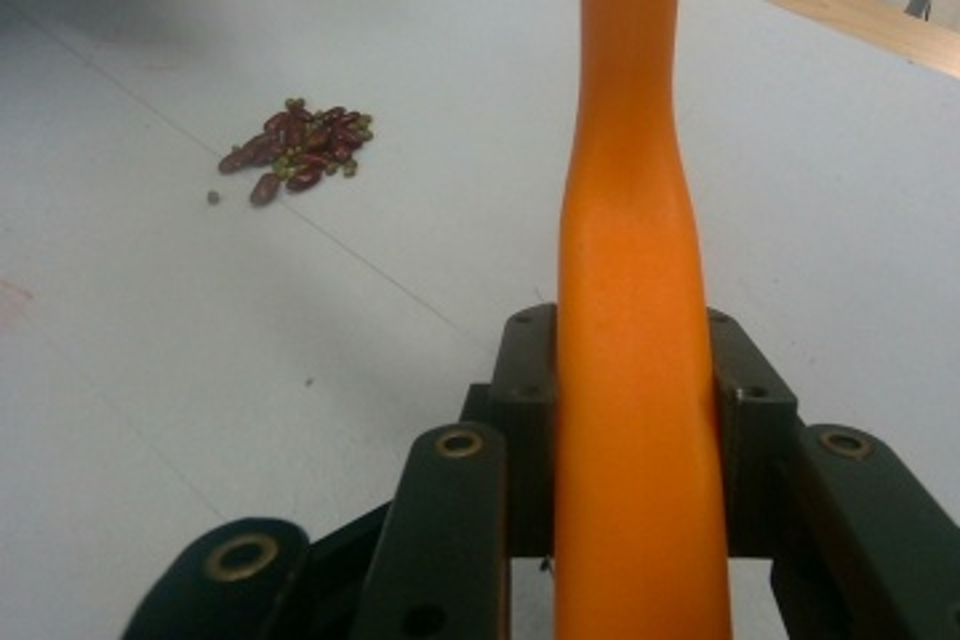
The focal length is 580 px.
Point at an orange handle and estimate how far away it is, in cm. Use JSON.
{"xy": [641, 532], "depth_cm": 7.3}
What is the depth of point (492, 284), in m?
0.222
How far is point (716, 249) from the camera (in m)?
0.240
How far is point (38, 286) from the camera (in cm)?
20.8
